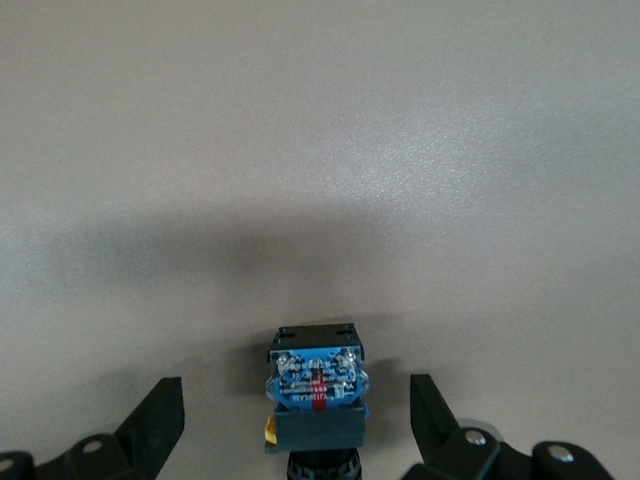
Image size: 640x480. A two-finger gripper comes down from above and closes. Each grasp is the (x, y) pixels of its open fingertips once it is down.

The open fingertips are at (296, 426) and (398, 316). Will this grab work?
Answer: No

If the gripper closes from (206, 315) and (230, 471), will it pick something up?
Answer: No

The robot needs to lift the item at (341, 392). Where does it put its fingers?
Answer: [[243, 380], [388, 376]]

